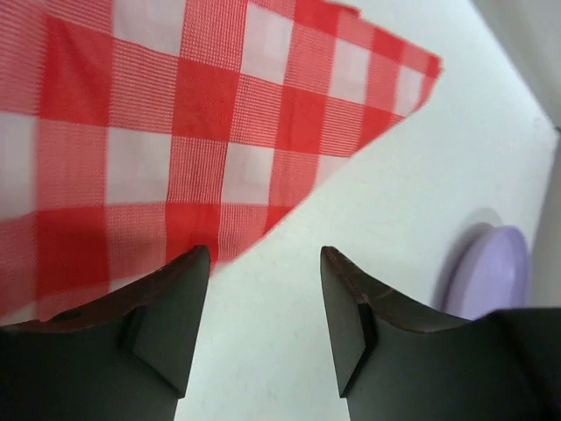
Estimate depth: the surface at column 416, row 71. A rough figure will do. ~11 inches
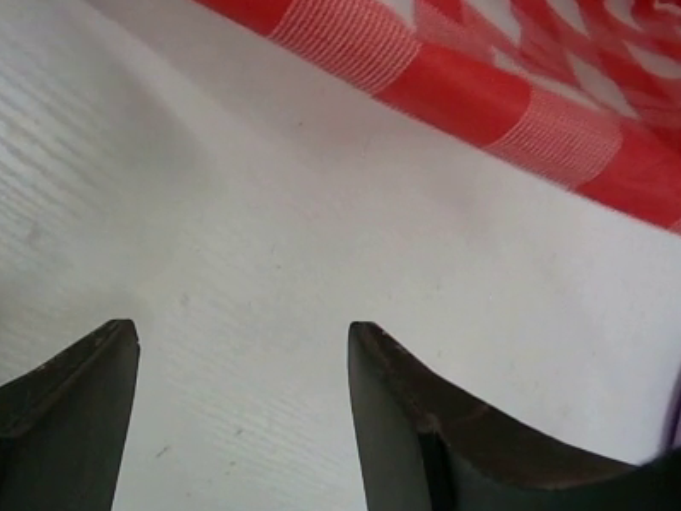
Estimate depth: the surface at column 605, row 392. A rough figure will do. ~17 inches
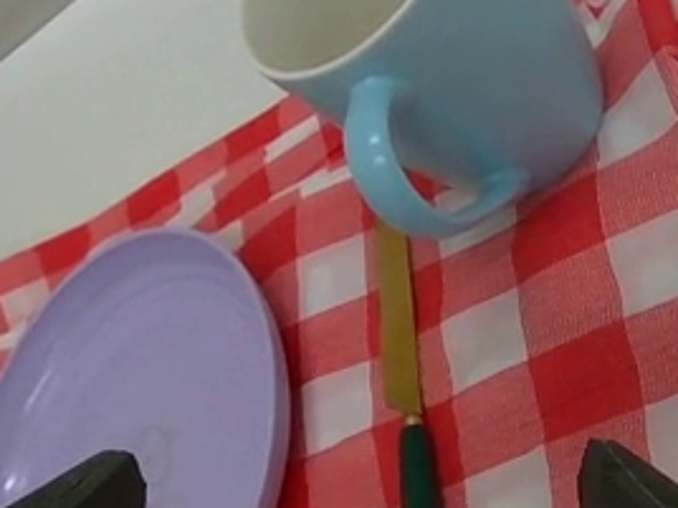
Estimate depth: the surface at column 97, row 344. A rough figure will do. ~18 inches
